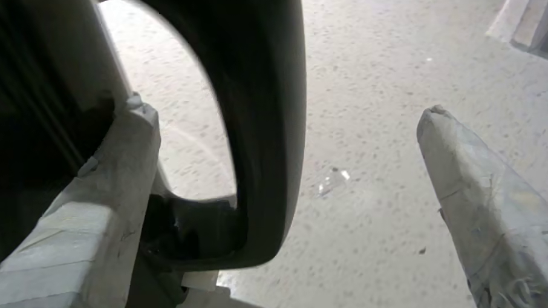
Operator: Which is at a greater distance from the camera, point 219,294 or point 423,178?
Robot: Point 423,178 is further away.
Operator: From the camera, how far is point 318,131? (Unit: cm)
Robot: Maybe 29.0 cm.
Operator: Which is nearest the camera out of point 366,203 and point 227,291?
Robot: Point 227,291, by the look of it.
